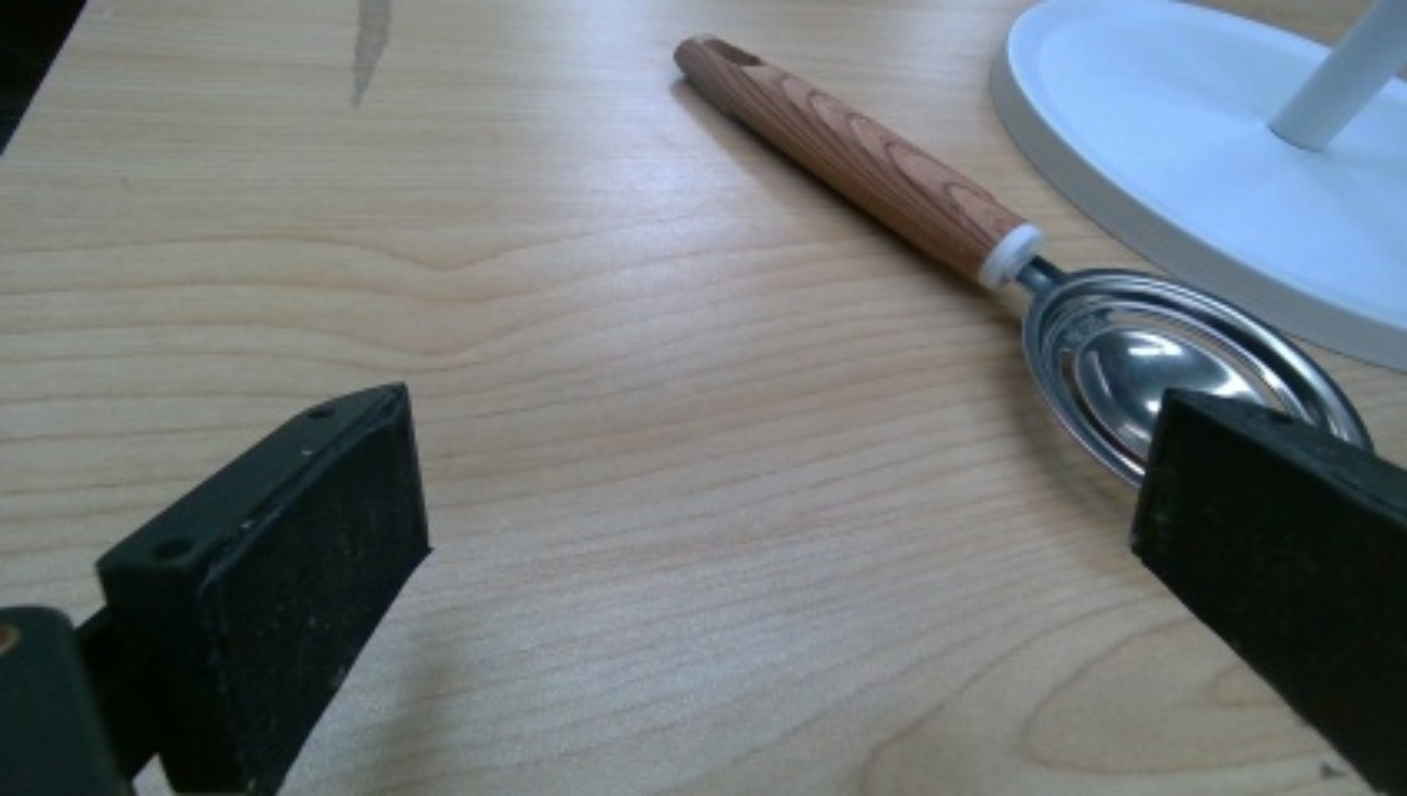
Find the distance between the handle at column 910, row 190 and the round metal scoop at column 1129, row 336. I need it in inches.

2.4

the handle at column 910, row 190, width
I need it in inches.

0.7

